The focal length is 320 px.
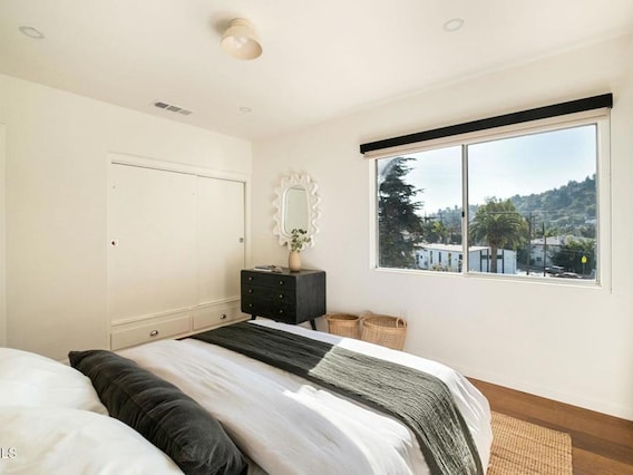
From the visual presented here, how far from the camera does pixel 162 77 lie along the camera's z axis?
259 centimetres

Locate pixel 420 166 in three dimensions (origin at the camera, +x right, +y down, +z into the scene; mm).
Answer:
(1012, -683, 3038)

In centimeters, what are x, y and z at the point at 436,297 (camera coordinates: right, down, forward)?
(108, 53, 281)

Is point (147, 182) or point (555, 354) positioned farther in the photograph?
point (147, 182)

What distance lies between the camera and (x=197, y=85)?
273 centimetres

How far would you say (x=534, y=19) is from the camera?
1.88 meters

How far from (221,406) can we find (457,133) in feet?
8.55

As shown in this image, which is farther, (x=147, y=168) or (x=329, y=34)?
(x=147, y=168)

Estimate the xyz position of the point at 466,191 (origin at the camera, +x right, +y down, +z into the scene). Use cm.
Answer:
(131, -40, 274)

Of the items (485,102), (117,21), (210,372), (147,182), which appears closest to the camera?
(210,372)

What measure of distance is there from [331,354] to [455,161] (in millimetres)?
2081

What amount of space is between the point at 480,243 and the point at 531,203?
1.58 ft

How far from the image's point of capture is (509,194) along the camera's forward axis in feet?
8.30

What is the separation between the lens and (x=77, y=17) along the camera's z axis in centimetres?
190

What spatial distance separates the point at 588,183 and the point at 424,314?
1.60 metres

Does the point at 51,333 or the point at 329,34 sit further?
the point at 51,333

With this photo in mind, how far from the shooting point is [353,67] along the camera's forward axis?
2428 mm

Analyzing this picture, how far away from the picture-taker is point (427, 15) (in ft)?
6.07

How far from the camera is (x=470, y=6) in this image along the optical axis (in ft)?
5.81

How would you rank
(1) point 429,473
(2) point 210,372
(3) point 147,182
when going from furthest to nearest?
(3) point 147,182 → (2) point 210,372 → (1) point 429,473

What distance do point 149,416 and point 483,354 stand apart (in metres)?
2.50

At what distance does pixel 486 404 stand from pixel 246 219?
3457mm

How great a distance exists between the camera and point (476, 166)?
8.82 feet
